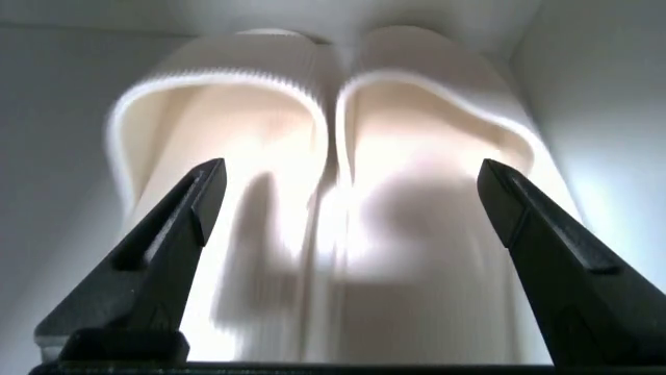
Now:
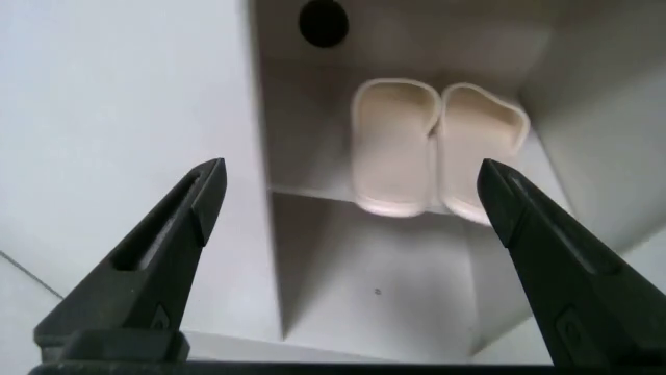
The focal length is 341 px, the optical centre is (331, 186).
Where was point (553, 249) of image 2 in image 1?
on the gripper
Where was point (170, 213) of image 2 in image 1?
on the gripper
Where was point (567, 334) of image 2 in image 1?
on the gripper
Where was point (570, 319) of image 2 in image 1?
on the gripper
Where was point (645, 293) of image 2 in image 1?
on the gripper
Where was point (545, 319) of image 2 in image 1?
on the gripper
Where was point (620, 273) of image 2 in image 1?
on the gripper
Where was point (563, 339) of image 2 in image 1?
on the gripper
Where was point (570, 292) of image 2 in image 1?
on the gripper
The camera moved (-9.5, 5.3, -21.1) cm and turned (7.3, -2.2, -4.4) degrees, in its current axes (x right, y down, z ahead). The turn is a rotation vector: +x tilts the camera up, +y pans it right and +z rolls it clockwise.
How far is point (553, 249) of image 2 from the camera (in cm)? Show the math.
Same point in image 1: it moves with the camera, so can't triangulate
Depth ≈ 8.3 cm
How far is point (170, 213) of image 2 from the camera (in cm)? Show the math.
Same point in image 1: it moves with the camera, so can't triangulate
Depth ≈ 9.1 cm
